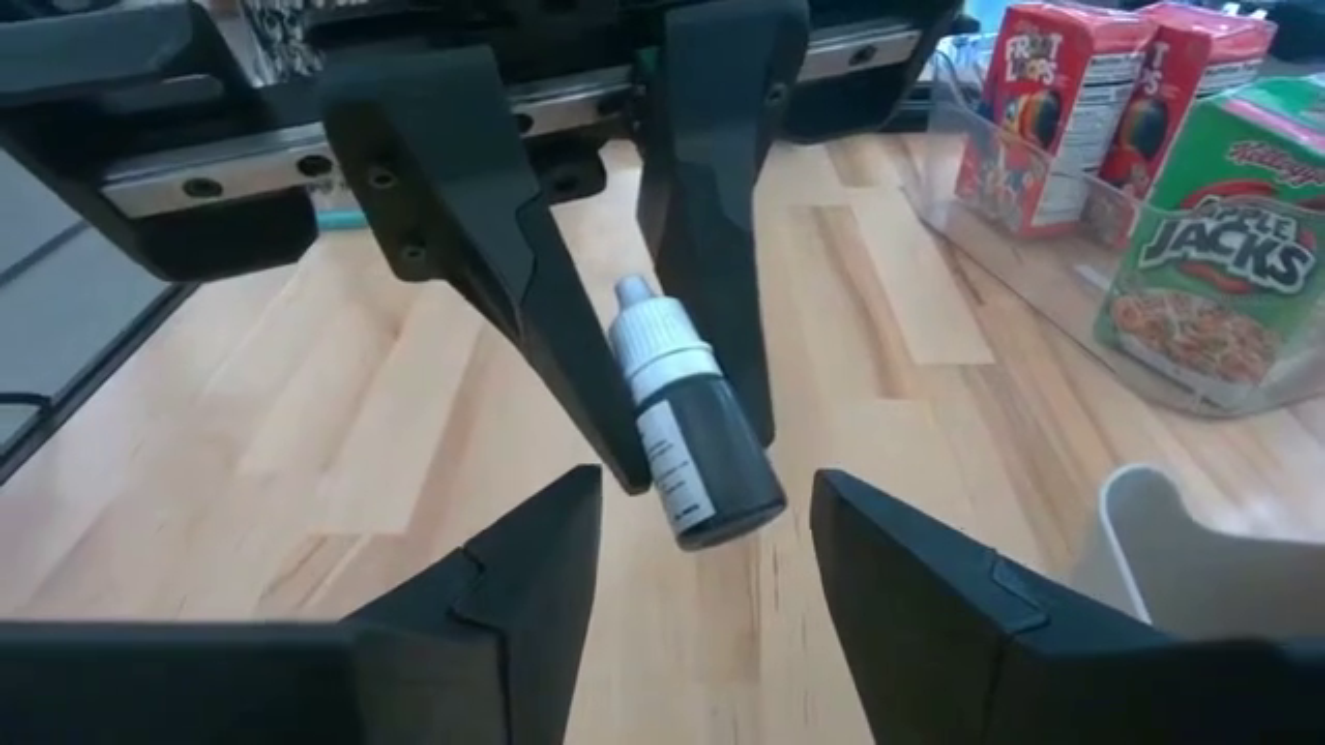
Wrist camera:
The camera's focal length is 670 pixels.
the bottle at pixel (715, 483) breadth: 1.6 cm
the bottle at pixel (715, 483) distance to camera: 10.2 cm
